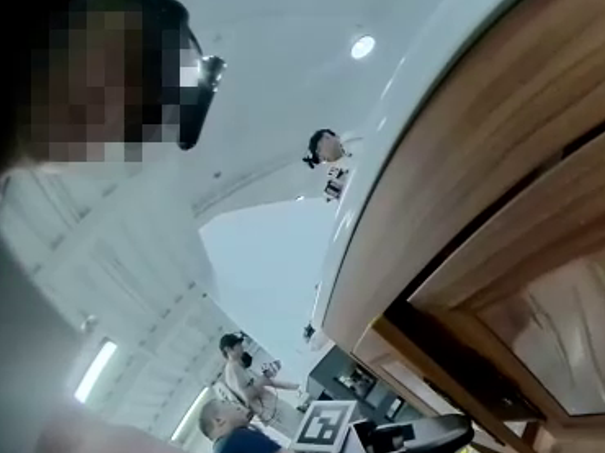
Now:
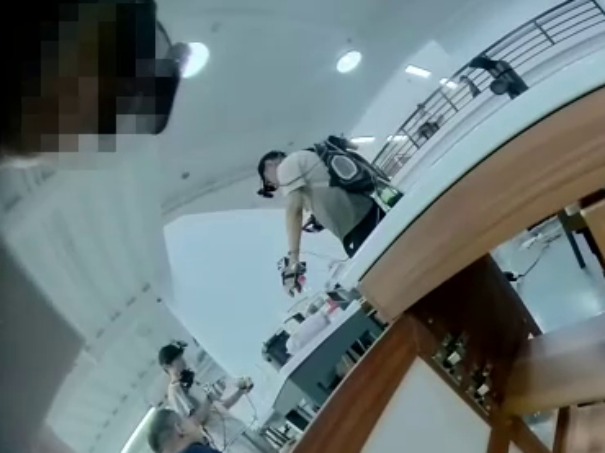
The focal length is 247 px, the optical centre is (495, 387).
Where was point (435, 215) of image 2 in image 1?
[336, 300]
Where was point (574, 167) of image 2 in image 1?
[384, 271]
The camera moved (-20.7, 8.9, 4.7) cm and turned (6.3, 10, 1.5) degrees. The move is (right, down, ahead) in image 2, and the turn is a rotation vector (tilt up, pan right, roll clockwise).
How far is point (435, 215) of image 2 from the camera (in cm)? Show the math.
Match in image 1: (336, 300)
Lens distortion: too large to triangulate
Depth ≈ 21.2 cm
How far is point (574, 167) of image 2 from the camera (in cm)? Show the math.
Match in image 1: (384, 271)
Lens distortion: too large to triangulate
Depth ≈ 15.3 cm
